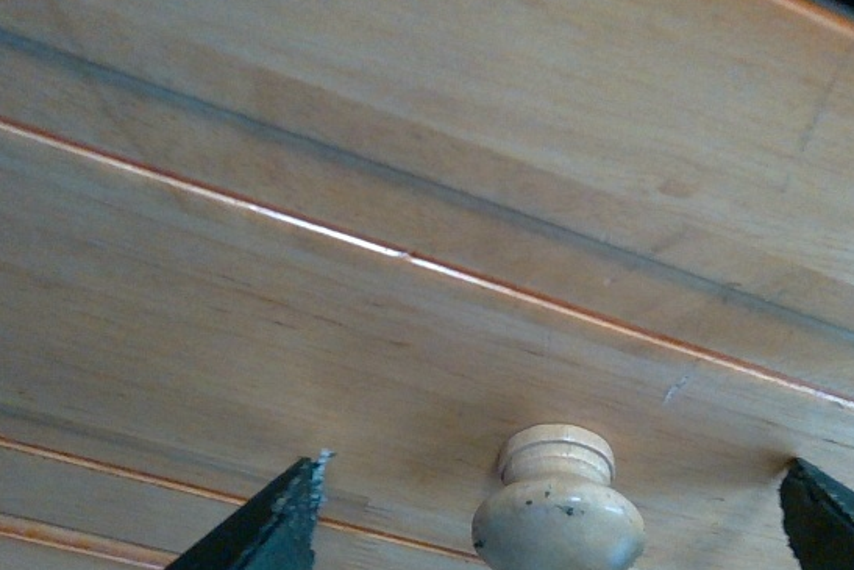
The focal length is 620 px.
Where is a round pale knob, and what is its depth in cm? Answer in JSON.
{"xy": [558, 531], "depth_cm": 8.6}
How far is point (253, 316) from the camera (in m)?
0.087
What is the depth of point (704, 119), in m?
0.064
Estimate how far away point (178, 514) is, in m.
0.127
